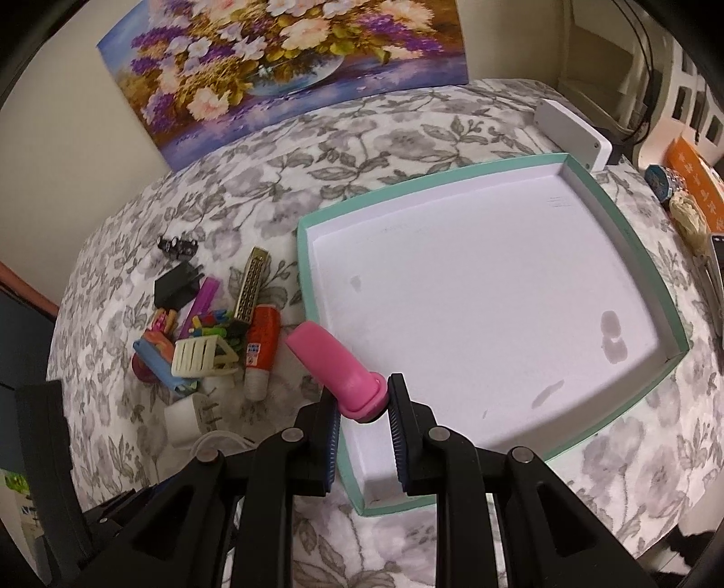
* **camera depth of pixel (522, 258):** 20 centimeters
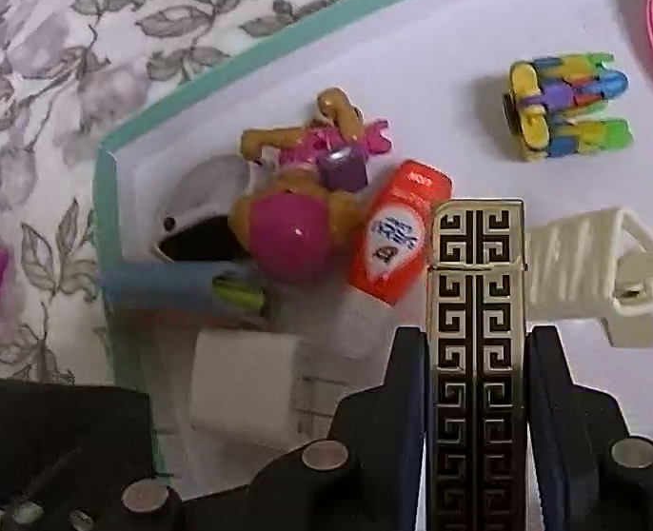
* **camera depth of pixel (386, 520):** 7 centimeters
